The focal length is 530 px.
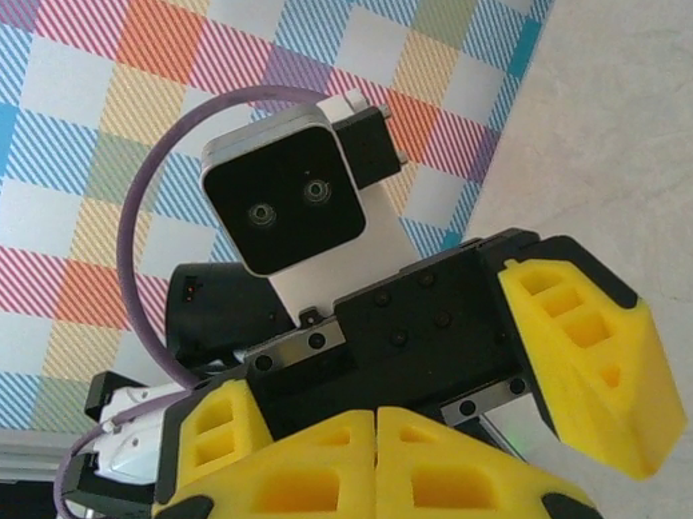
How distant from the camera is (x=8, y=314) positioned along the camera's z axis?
2.288ft

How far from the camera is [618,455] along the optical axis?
0.112 m

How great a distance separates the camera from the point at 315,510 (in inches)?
2.92

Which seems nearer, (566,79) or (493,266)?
(493,266)

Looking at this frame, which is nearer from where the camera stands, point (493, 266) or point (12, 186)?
point (493, 266)

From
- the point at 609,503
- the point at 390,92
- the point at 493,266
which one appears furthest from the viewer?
the point at 390,92

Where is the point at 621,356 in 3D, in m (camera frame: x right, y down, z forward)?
(0.061, 0.022, 0.114)

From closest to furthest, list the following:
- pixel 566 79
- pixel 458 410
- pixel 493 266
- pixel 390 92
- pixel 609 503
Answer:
1. pixel 493 266
2. pixel 458 410
3. pixel 609 503
4. pixel 566 79
5. pixel 390 92

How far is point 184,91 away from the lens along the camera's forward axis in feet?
2.192

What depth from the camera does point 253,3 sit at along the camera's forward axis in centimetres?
65.7

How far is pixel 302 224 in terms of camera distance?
0.544ft

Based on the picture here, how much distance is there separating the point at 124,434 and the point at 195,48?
18.78 inches

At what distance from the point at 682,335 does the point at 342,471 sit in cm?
46.8

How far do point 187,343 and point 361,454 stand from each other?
0.635 feet

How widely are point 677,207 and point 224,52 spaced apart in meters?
0.547

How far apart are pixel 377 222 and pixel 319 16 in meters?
0.598

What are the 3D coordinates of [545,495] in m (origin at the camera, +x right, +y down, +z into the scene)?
(0.024, 0.028, 0.063)

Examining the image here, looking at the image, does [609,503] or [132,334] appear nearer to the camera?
[609,503]

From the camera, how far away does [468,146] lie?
2.656ft

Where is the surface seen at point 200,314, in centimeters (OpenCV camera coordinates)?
(-6.8, 2.6, 25.1)

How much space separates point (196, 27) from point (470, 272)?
605 millimetres

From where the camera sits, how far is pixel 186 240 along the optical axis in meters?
0.720

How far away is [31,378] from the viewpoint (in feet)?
2.406
